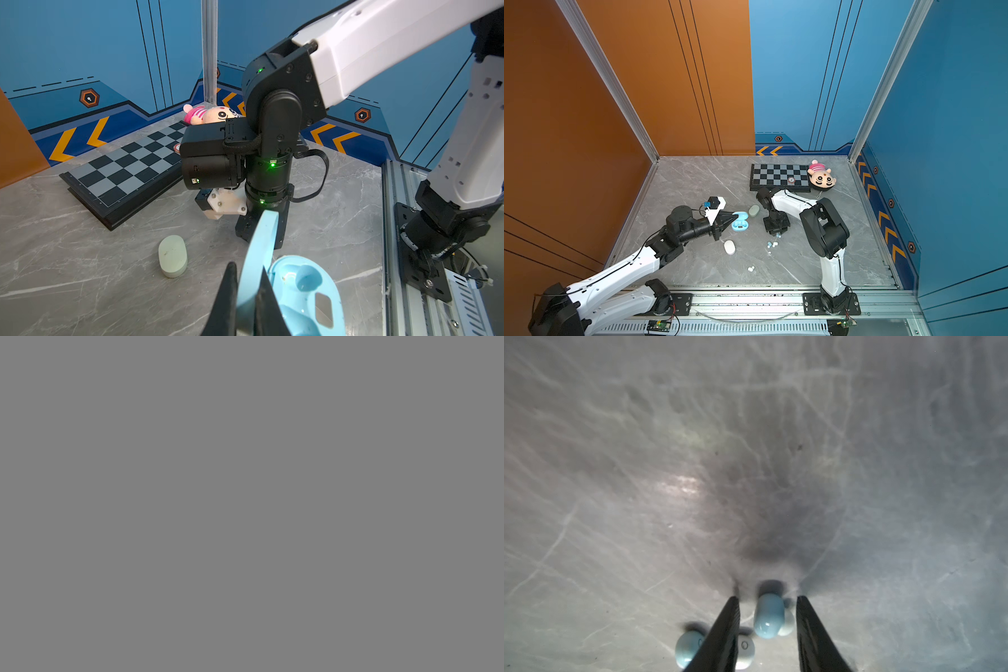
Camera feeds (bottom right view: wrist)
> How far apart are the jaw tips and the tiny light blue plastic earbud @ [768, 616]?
0.5 cm
